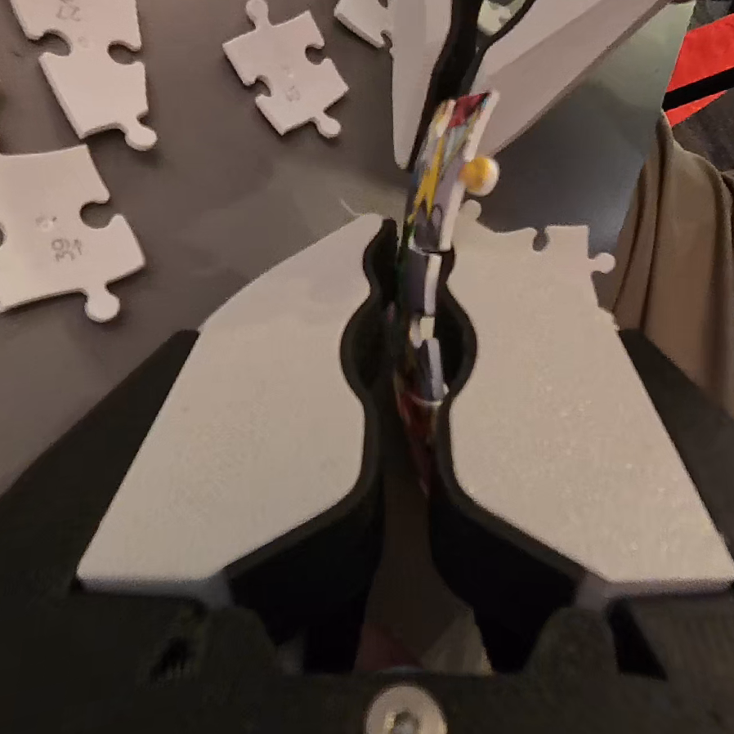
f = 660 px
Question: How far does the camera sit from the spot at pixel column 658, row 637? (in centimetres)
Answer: Approximately 6.1 cm.

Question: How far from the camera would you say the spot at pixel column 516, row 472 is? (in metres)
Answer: Approximately 0.075 m.

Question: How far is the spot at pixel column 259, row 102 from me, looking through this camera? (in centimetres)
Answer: Approximately 15.3 cm.

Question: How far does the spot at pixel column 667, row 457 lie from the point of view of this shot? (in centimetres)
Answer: Approximately 7.5 cm.

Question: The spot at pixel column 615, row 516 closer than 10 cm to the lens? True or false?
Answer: True.

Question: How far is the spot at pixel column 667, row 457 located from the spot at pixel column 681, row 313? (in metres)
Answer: Approximately 0.270 m.

